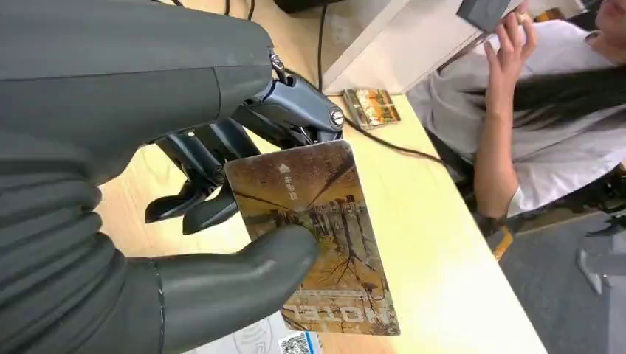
> Let me know the depth of pixel [519, 180].
61.7 cm.
> what's the gap in depth from pixel [605, 77] to pixel [540, 149]
8.3 cm.
> If I'm looking through this camera, how far away is pixel [382, 239]?
38.9 cm.
